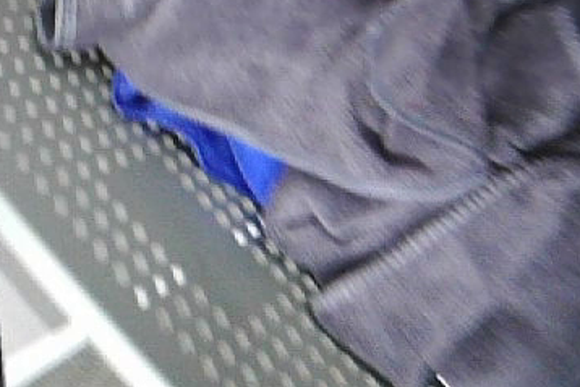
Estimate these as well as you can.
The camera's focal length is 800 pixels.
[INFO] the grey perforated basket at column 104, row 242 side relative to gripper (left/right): left
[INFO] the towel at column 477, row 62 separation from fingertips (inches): 7.6
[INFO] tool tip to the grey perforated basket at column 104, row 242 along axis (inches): 5.4
